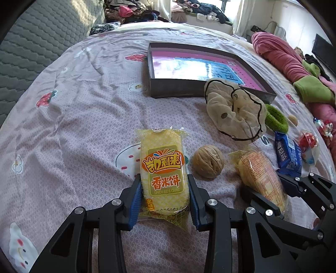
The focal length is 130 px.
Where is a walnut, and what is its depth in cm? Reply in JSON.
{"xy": [207, 161], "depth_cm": 12.0}
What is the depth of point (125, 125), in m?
0.157
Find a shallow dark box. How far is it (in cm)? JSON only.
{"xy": [168, 86], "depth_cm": 19.2}
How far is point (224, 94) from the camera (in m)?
0.166
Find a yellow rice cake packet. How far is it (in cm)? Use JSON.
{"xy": [163, 168], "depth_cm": 10.6}
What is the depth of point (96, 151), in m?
0.131
